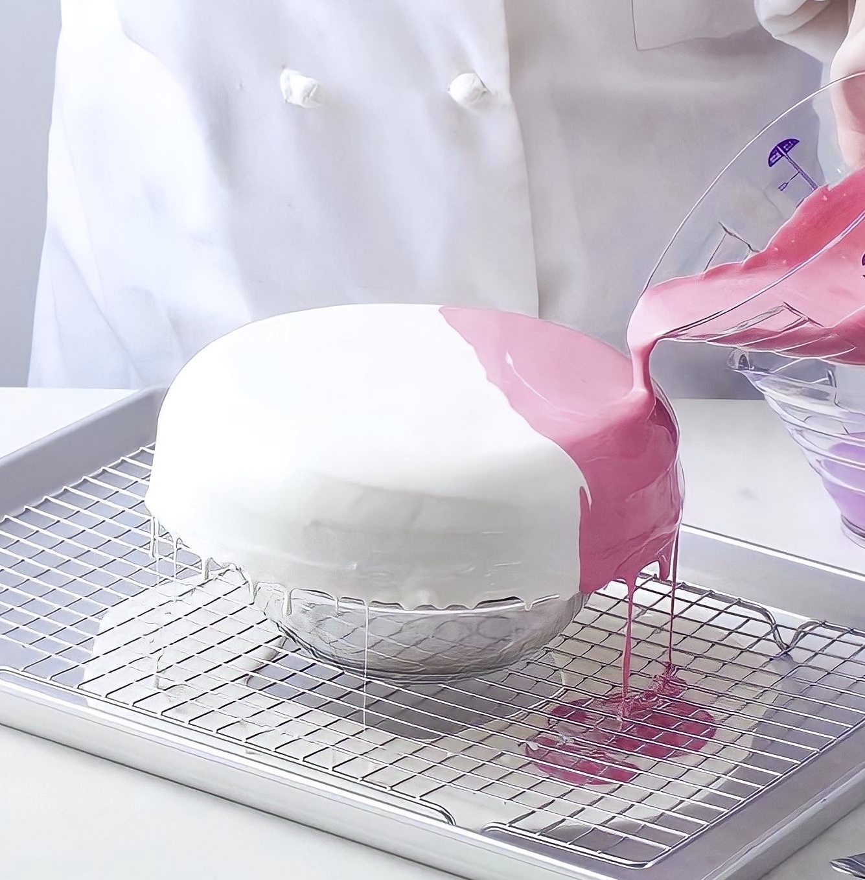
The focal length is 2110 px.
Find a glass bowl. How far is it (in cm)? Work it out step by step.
Location: (416, 634)
Edges: (268, 617), (559, 634)
Apparent span = √((559 - 268)² + (634 - 617)²) = 291 px
Physical span ≈ 11.7 cm
Depth = focal length × physical span / apparent span = 2110 × 11.7 / 291 = 84.8 cm
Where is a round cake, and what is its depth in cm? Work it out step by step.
Location: (415, 459)
Edges: (159, 441), (678, 476)
Apparent span = √((678 - 159)² + (476 - 441)²) = 520 px
Physical span ≈ 20.3 cm
Depth = focal length × physical span / apparent span = 2110 × 20.3 / 520 = 82.4 cm
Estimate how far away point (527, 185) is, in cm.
115.3
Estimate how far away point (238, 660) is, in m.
0.882
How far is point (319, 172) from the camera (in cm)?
115.6
